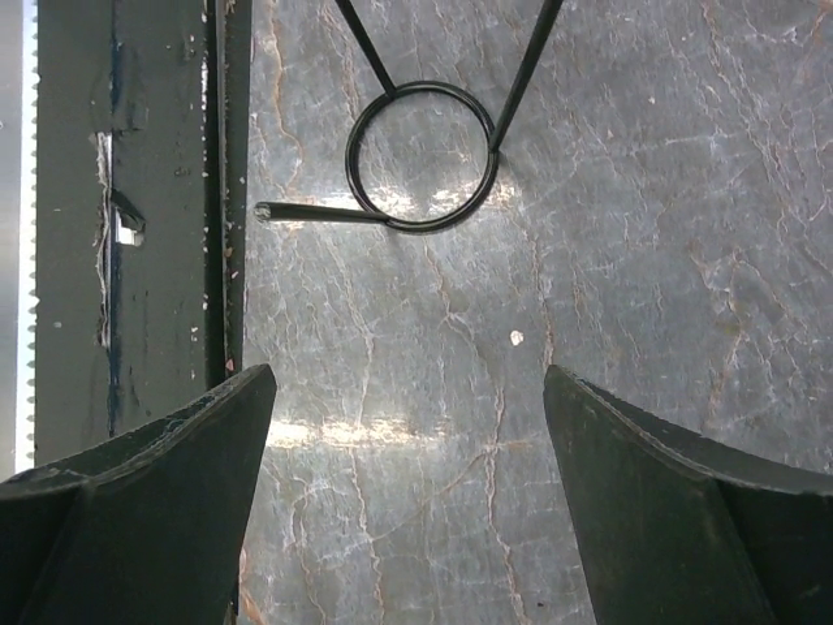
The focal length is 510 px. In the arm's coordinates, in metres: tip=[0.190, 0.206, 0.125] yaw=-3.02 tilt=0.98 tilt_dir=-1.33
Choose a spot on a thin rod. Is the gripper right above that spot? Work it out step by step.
Thin rod: at (522, 77)
Going straight down, the gripper lands at: (446, 376)
Offset right in the picture ≈ 0.037 m
Offset up in the picture ≈ 0.114 m
Picture right, in the arm's axes = (cos(yaw), sin(yaw)) = (cos(-3.02), sin(-3.02)) = (-0.993, -0.121)
Picture up, in the arm's axes = (-sin(yaw), cos(yaw)) = (0.121, -0.993)
Move = offset right × picture right + offset up × picture up = 0.037 × (-0.993, -0.121) + 0.114 × (0.121, -0.993) = (-0.023, -0.118) m
Target = tip + move = (0.190, 0.206) + (-0.023, -0.118) = (0.167, 0.088) m
Distance to move = √((-0.023)² + (-0.118)²) = 0.120 m
Lined up (within 0.02 m)? 0.120 ≥ 0.02, so no
